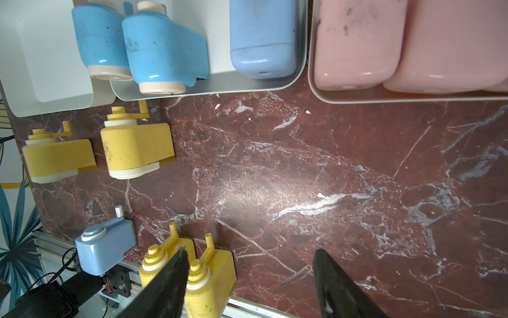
### How far to go forward till I'm level with the yellow sharpener near (55,159)? Roughly is fine. Reply in plain English.
8 inches in the pointing direction.

### Quick one: lateral offset from the jaws to the yellow sharpener near (55,159)? Roughly is fine. Reply in plain English.
For the yellow sharpener near (55,159): 14 inches to the left.

